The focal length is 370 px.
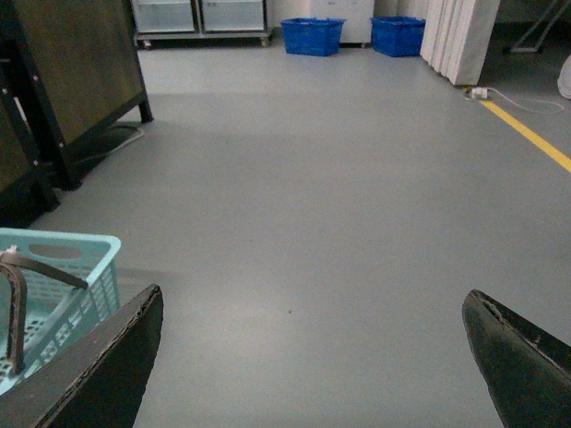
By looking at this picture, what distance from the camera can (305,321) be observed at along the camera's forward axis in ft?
2.507

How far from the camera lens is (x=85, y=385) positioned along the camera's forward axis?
65 mm

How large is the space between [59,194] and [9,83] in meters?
0.355

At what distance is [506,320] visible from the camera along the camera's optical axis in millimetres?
84

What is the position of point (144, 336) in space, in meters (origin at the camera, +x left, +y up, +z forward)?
(0.033, -0.029, 0.085)

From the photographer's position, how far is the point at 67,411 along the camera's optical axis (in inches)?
2.42

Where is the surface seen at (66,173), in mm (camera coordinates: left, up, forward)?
(738, 136, 1225)

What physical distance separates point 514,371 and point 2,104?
1238mm

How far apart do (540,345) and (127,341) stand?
0.284ft

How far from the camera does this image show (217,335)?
0.739 meters

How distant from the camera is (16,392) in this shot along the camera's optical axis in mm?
61

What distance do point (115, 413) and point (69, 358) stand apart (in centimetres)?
1.6

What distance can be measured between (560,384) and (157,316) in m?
0.089

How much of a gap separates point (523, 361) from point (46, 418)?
0.300ft

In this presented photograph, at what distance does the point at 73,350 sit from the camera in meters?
0.070

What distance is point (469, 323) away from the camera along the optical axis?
97 millimetres

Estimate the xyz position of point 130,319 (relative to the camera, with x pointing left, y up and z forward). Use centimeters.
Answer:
(3.4, -2.4, 8.1)

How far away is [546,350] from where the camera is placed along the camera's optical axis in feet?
0.242
